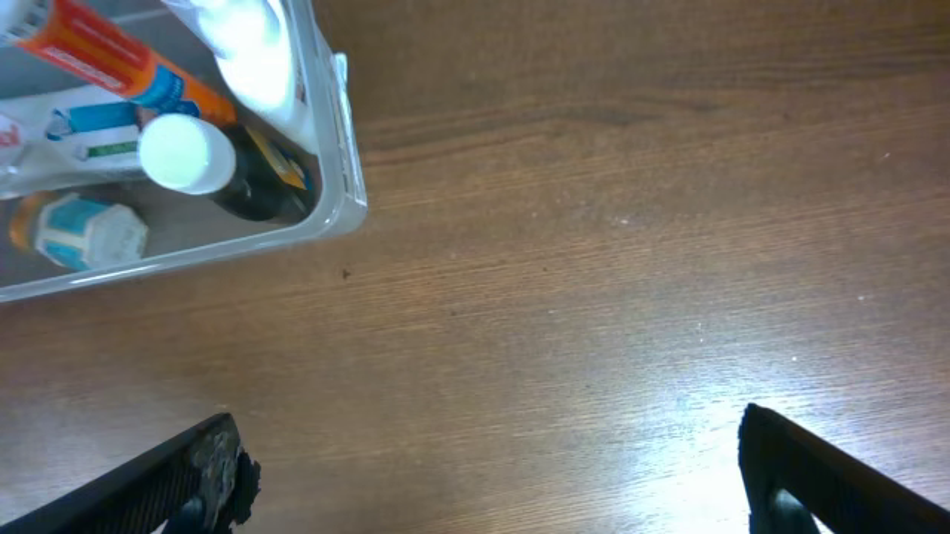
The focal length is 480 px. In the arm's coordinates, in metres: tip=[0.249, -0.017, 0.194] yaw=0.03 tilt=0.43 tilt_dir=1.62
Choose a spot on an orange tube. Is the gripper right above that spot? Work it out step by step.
Orange tube: pixel (57, 30)
Going straight down, the gripper lands at: (476, 322)
Error right in the picture ≈ -0.154 m
Error up in the picture ≈ 0.122 m
Picture right, in the arm's axes = (cos(yaw), sin(yaw)) = (cos(0.03), sin(0.03)) = (1.000, 0.030)
Picture up, in the arm's axes = (-sin(yaw), cos(yaw)) = (-0.030, 1.000)
Move = error right × picture right + error up × picture up = -0.154 × (1.000, 0.030) + 0.122 × (-0.030, 1.000) = (-0.158, 0.117) m
Target = tip + move = (0.249, -0.017) + (-0.158, 0.117) = (0.091, 0.100) m
Length of the move = √((-0.158)² + 0.117²) = 0.197 m
Lined up (within 0.02 m)? 0.197 ≥ 0.02, so no
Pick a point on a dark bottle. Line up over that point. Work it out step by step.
Dark bottle: pixel (202, 160)
Going straight down, the gripper lands at: (476, 322)
Error right in the picture ≈ -0.106 m
Error up in the picture ≈ 0.075 m
Picture right, in the arm's axes = (cos(yaw), sin(yaw)) = (cos(0.03), sin(0.03)) = (1.000, 0.030)
Picture up, in the arm's axes = (-sin(yaw), cos(yaw)) = (-0.030, 1.000)
Move = error right × picture right + error up × picture up = -0.106 × (1.000, 0.030) + 0.075 × (-0.030, 1.000) = (-0.108, 0.072) m
Target = tip + move = (0.249, -0.017) + (-0.108, 0.072) = (0.141, 0.055) m
Length of the move = √((-0.108)² + 0.072²) = 0.130 m
Lined up before the move (within 0.02 m)? 0.130 ≥ 0.02, so no
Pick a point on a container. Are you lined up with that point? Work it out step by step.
Container: pixel (172, 212)
Going straight down, the gripper lands at: (476, 322)
Error right in the picture ≈ -0.193 m
Error up in the picture ≈ 0.068 m
Picture right, in the arm's axes = (cos(yaw), sin(yaw)) = (cos(0.03), sin(0.03)) = (1.000, 0.030)
Picture up, in the arm's axes = (-sin(yaw), cos(yaw)) = (-0.030, 1.000)
Move = error right × picture right + error up × picture up = -0.193 × (1.000, 0.030) + 0.068 × (-0.030, 1.000) = (-0.195, 0.062) m
Target = tip + move = (0.249, -0.017) + (-0.195, 0.062) = (0.054, 0.045) m
Length of the move = √((-0.195)² + 0.062²) = 0.205 m
Lined up (within 0.02 m)? 0.205 ≥ 0.02, so no
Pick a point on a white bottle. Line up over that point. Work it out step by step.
White bottle: pixel (242, 27)
Going straight down, the gripper lands at: (476, 322)
Error right in the picture ≈ -0.088 m
Error up in the picture ≈ 0.125 m
Picture right, in the arm's axes = (cos(yaw), sin(yaw)) = (cos(0.03), sin(0.03)) = (1.000, 0.030)
Picture up, in the arm's axes = (-sin(yaw), cos(yaw)) = (-0.030, 1.000)
Move = error right × picture right + error up × picture up = -0.088 × (1.000, 0.030) + 0.125 × (-0.030, 1.000) = (-0.092, 0.122) m
Target = tip + move = (0.249, -0.017) + (-0.092, 0.122) = (0.157, 0.105) m
Length of the move = √((-0.092)² + 0.122²) = 0.153 m
Lined up before the move (within 0.02 m)? 0.153 ≥ 0.02, so no
